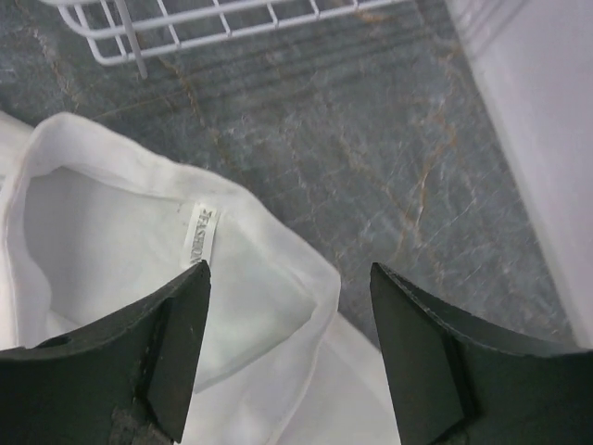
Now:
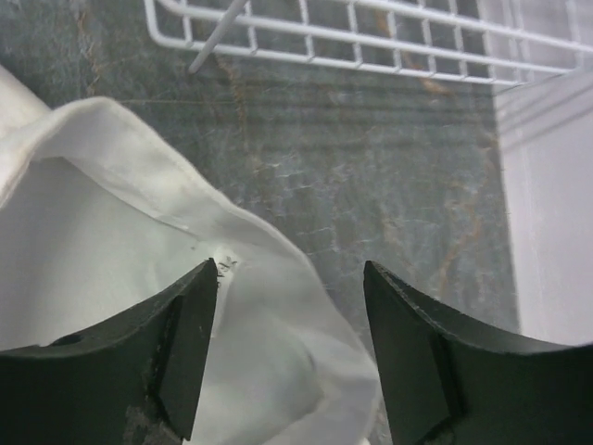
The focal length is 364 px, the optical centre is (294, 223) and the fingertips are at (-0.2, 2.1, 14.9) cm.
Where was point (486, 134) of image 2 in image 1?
[445, 43]
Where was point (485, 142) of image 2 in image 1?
[445, 51]
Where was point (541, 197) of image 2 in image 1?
[525, 86]
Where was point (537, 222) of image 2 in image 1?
[529, 113]
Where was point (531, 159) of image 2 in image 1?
[506, 52]
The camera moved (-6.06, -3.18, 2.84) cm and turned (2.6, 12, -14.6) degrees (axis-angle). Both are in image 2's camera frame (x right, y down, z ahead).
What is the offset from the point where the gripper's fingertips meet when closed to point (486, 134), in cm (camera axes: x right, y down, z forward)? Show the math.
Same point in image 1: (445, 43)
Lens distortion: small
Without the rotation = (445, 43) rotated by (-2.6, -12, 14.6) degrees = (395, 105)
Shift in x = 395 - 486 = -91 px
Pixels from centre = 395 - 294 = 101 px
Depth = (focal length * move right - pixels from centre * move ahead) / shift = (364 * (-6.06) - 101 * 2.84) / (-91) = (-2205.84 - 286.84) / (-91) = -2492.68 / (-91) = 27.4 cm
Right of the camera ≈ 14.6 cm
Down from the camera ≈ -6.8 cm
Offset = (right, down, depth) - fingertips = (14.6, -6.8, 27.4) - (-0.2, 2.1, 14.9) = (14.8, -8.9, 12.5) cm
Between the fingers? no
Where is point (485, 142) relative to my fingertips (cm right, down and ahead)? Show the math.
Same point in image 1: (445, 51)
Lens distortion: small
Without the rotation = (445, 51) rotated by (-2.6, -12, 14.6) degrees = (393, 112)
Shift in x = 393 - 485 = -92 px
Pixels from centre = 393 - 294 = 99 px
Depth = (focal length * move right - pixels from centre * move ahead) / shift = (364 * (-6.06) - 99 * 2.84) / (-92) = (-2205.84 - 281.16) / (-92) = -2487 / (-92) = 27.0 cm
Right of the camera ≈ 14.3 cm
Down from the camera ≈ -6.1 cm
Offset = (right, down, depth) - fingertips = (14.3, -6.1, 27.0) - (-0.2, 2.1, 14.9) = (14.5, -8.2, 12.1) cm
Between the fingers? no
